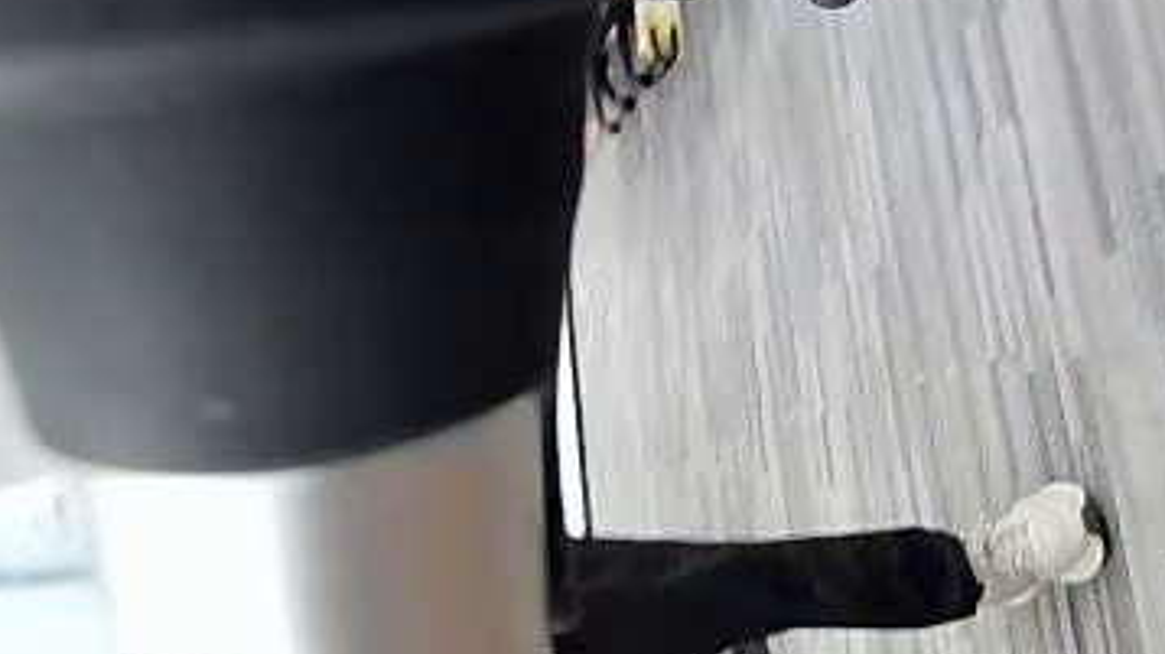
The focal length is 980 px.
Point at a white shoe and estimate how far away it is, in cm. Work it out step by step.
Location: (1046, 541)
Edge pixels: (971, 565), (1104, 520)
Apparent size = sqrt((1104 - 971)^2 + (565 - 520)^2) = 140 px
Physical size: about 14.5 cm
Distance from the camera = focal length * physical size / apparent size = 980 * 14.5 / 140 = 101.5 cm
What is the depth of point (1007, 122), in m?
1.201
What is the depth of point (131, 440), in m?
0.066
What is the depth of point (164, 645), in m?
0.073
